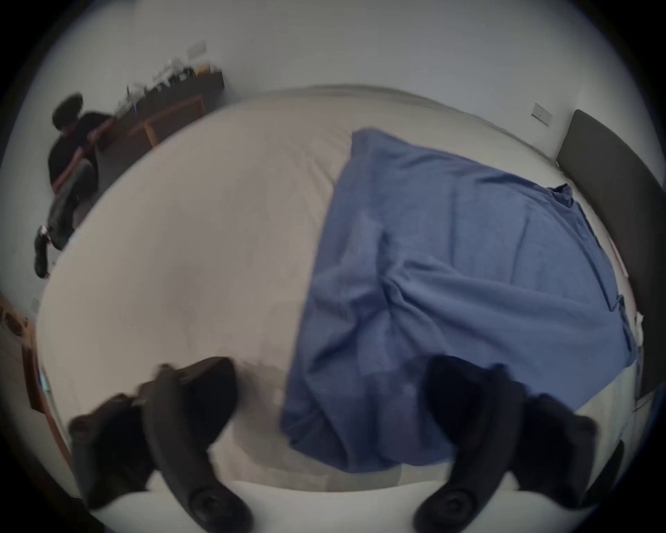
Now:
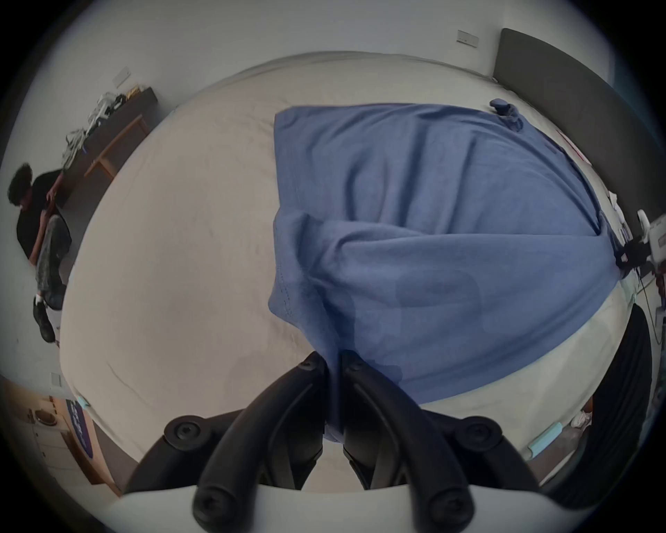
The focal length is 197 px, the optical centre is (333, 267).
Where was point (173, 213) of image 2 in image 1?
[162, 266]
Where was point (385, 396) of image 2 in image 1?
on the gripper
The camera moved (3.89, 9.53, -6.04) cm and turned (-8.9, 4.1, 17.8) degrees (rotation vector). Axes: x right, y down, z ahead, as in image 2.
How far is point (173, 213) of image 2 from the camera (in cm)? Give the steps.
In image 1: (162, 266)
Lens distortion: too large to triangulate
Depth by eye ~ 18.6 cm
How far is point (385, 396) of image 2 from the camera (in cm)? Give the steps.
In image 1: it moves with the camera, so can't triangulate
Depth by eye ~ 6.4 cm
